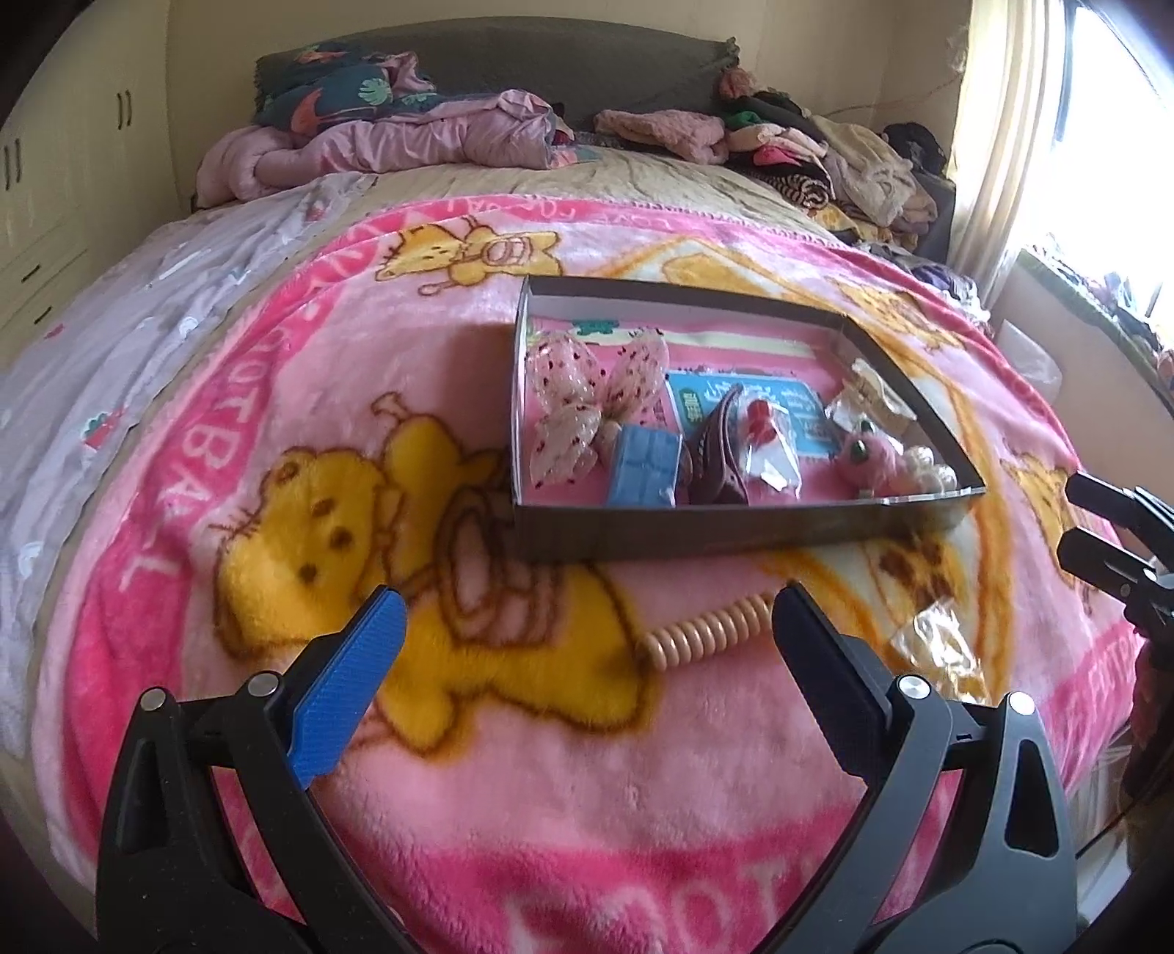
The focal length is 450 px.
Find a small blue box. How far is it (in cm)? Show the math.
Position in the image: (646, 466)
Edge pixels: (610, 464), (678, 473)
Size in the image = √((678 − 610)² + (473 − 464)²) = 69 px
Physical size ≈ 3.1 cm
Distance from the camera = focal length × physical size ÷ size in the image = 450 × 3.1 ÷ 69 = 20.2 cm
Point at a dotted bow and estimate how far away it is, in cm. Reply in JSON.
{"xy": [587, 396], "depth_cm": 24.3}
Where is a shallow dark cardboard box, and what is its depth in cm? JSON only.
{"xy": [734, 531], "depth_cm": 19.6}
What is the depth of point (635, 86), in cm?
136.2
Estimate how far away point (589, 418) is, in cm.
23.0
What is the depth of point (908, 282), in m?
0.586
